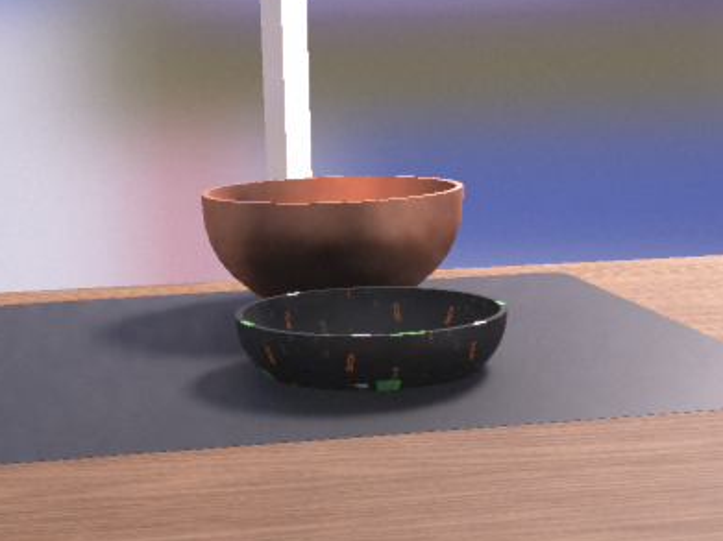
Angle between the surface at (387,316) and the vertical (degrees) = 24 deg
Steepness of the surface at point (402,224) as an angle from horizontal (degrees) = 84 deg
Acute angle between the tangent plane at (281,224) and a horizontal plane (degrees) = 86 deg
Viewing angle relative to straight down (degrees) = 81 deg
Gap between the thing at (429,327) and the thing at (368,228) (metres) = 0.044m
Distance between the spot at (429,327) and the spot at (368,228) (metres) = 0.082m
